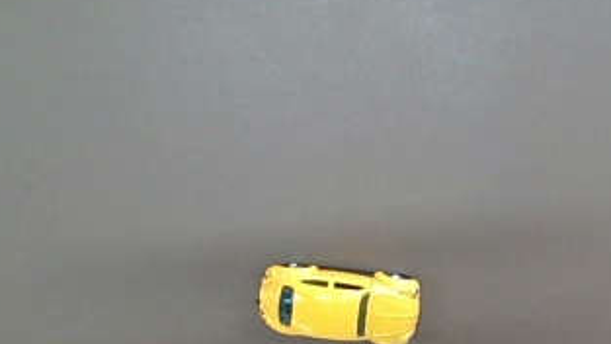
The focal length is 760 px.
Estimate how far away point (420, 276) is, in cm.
51.3
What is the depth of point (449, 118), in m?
0.494
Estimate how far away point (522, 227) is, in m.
0.507
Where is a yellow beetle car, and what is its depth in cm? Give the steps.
Location: (326, 303)
Endpoints: (260, 296), (417, 313)
Size in the image = sqrt((417 - 260)**2 + (313 - 296)**2) = 158 px
True size ~ 10.3 cm
Depth = focal length * true size / size in the image = 760 * 10.3 / 158 = 49.5 cm
